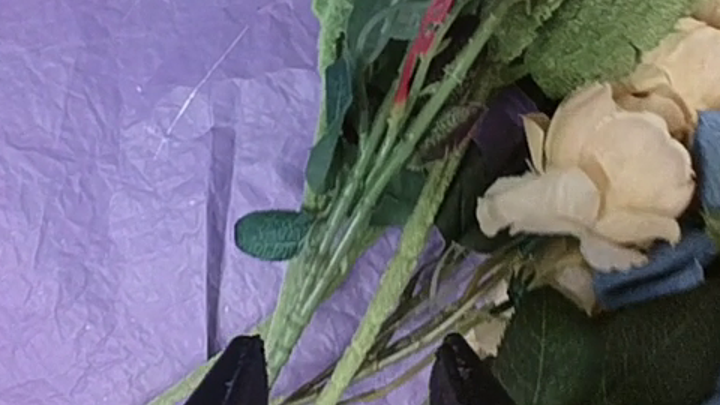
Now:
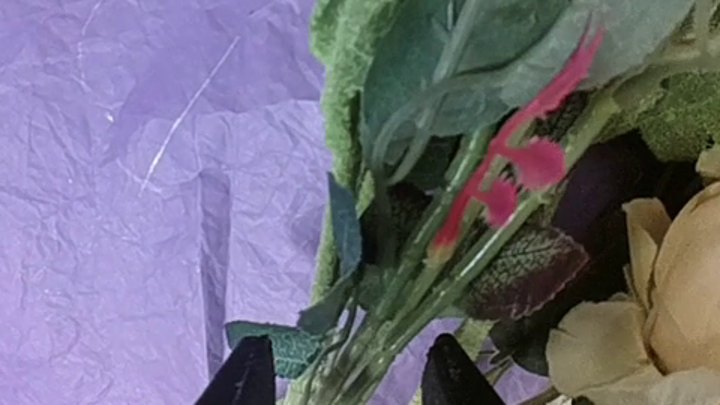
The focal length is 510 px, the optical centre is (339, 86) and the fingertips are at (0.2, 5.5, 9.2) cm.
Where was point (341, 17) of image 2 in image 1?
out of view
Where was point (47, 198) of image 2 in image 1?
[74, 157]
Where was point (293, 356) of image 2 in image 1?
[290, 240]
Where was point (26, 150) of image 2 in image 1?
[61, 116]
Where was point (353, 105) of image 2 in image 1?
[339, 41]
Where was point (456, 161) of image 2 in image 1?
[405, 55]
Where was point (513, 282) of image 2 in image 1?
[445, 137]
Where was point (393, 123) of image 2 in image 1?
[368, 27]
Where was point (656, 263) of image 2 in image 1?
[545, 143]
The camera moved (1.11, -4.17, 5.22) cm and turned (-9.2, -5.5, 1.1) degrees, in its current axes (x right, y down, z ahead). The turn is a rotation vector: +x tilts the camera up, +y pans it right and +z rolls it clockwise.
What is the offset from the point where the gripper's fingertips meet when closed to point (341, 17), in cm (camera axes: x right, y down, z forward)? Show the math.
In image 1: out of view, so can't triangulate
Depth ≈ 9.1 cm
Right of the camera = (x - centre x) · depth / focal length = (341 - 339) · 9.1 / 510 = 0.0 cm
Down from the camera = (y - centre y) · depth / focal length = (17 - 86) · 9.1 / 510 = -1.2 cm
From the fingertips = (right, down, depth) - fingertips = (0.0, -1.2, 9.1) - (0.2, 5.5, 9.2) = (-0.2, -6.7, -0.1) cm
Is that point where the fingertips would close? no
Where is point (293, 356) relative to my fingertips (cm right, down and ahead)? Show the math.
In image 1: (290, 240)
Lens distortion: too large to triangulate
Depth ≈ 10.7 cm
Right of the camera ≈ -1.1 cm
Down from the camera ≈ 6.3 cm
From the fingertips = (right, down, depth) - fingertips = (-1.1, 6.3, 10.7) - (0.2, 5.5, 9.2) = (-1.3, 0.8, 1.5) cm
Is that point where the fingertips would close? maybe
